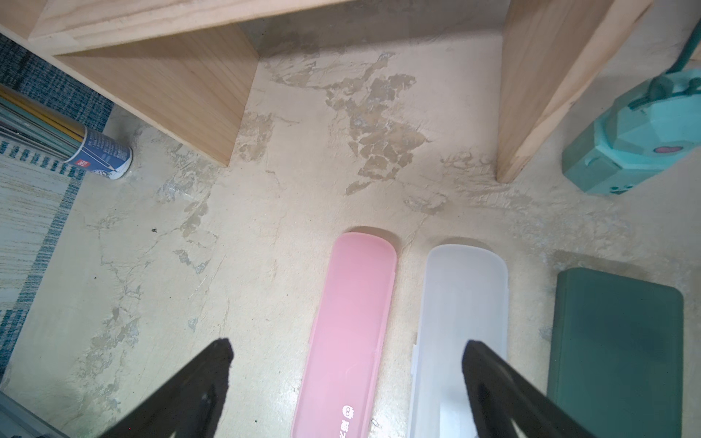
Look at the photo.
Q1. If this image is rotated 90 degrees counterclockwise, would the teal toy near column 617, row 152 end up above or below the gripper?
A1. Above

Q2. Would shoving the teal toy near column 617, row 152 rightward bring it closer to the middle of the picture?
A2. No

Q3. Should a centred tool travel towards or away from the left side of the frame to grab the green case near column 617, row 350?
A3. Away from

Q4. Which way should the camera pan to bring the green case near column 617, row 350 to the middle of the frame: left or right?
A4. Right

